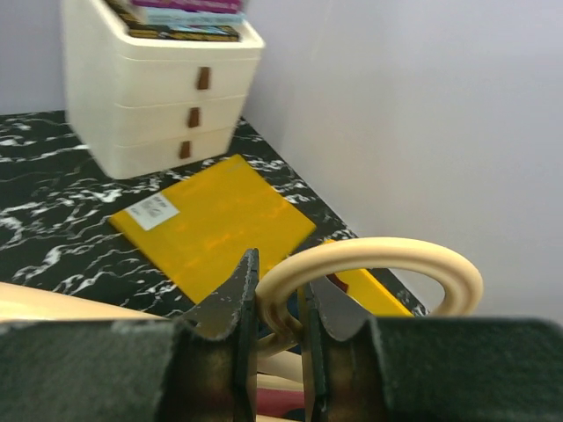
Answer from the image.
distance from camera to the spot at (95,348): 1.3 inches
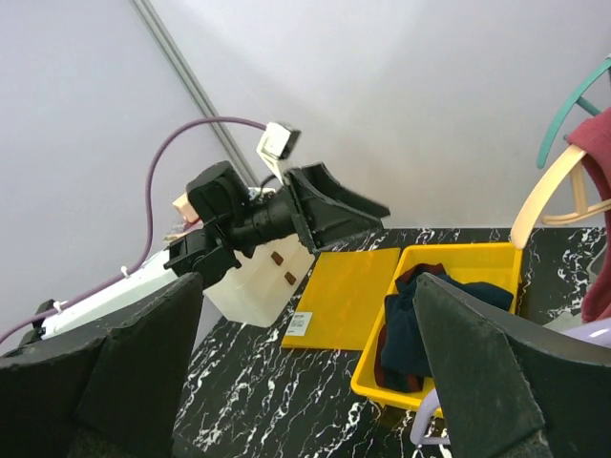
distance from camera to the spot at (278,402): 30.6 inches
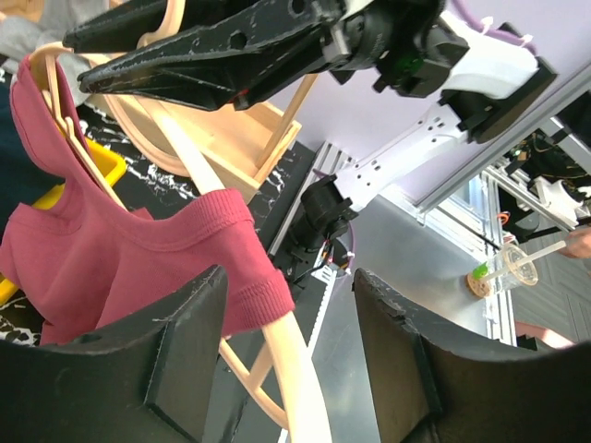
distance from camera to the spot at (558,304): 91.3 inches
